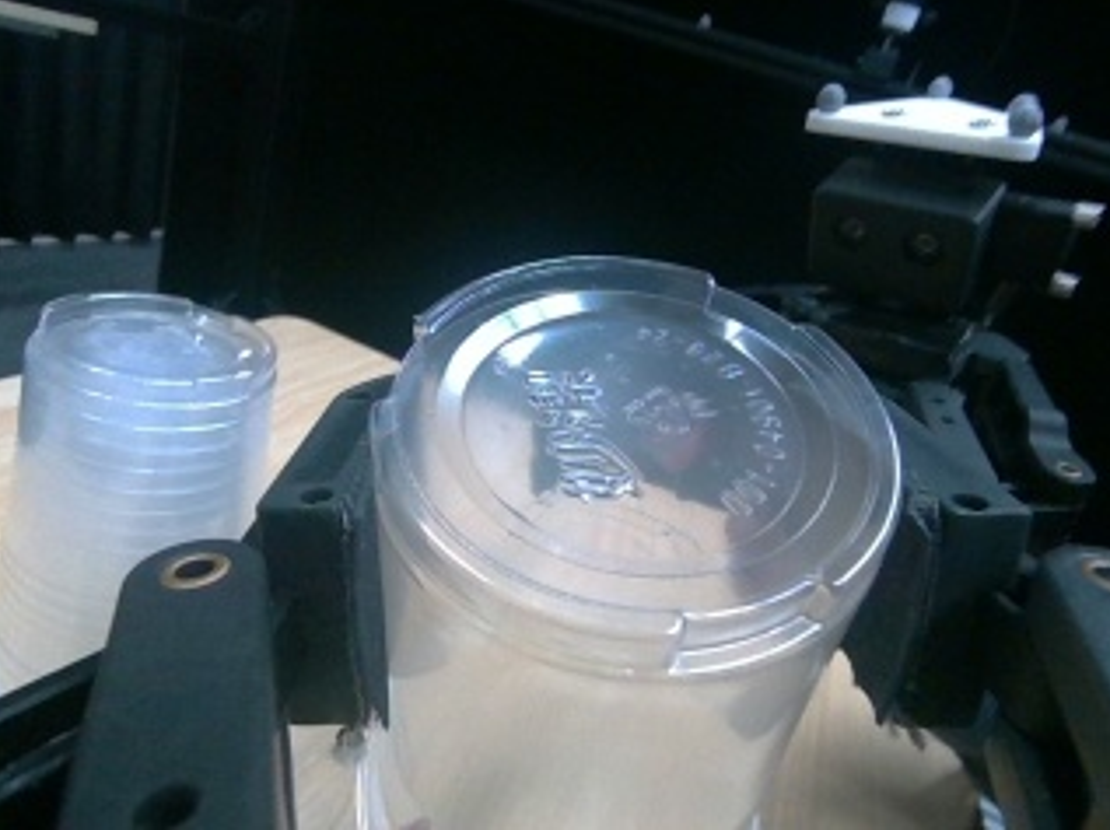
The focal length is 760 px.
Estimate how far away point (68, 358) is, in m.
0.150
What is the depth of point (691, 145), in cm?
98.1
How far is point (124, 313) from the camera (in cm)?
17.0
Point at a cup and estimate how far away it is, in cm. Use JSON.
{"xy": [635, 443], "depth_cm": 8.1}
